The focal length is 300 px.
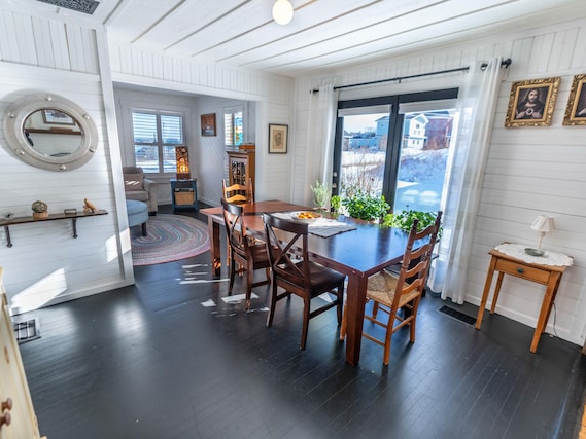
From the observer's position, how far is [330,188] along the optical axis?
13.5 feet

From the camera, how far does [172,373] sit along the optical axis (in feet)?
6.32

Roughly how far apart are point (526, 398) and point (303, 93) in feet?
13.2

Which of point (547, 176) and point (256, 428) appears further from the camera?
point (547, 176)

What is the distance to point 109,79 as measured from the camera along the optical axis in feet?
8.55

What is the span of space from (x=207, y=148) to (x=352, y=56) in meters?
4.45

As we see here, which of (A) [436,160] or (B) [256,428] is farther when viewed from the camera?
(A) [436,160]

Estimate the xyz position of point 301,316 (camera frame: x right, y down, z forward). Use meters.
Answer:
(0.07, 0.86, 2.63)

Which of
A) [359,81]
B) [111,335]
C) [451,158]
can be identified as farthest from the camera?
[359,81]

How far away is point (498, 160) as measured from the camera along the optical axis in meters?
2.58

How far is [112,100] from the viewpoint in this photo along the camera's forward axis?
2667mm

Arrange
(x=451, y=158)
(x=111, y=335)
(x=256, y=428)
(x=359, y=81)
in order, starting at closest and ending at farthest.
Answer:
(x=256, y=428) → (x=111, y=335) → (x=451, y=158) → (x=359, y=81)

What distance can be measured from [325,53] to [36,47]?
8.20ft

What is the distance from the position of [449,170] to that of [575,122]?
91 centimetres

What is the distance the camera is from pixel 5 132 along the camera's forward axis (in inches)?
88.4

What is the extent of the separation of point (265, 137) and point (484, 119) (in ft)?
8.89

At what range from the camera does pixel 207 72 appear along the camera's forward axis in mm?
3562

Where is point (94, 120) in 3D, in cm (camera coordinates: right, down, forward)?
(-175, -87, 261)

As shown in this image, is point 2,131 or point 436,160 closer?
point 2,131

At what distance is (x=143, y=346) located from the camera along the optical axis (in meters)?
2.16

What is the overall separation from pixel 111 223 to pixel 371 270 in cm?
251

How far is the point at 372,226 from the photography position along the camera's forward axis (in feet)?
9.03

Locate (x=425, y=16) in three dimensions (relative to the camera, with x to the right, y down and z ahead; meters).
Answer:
(0.98, -1.49, 2.16)
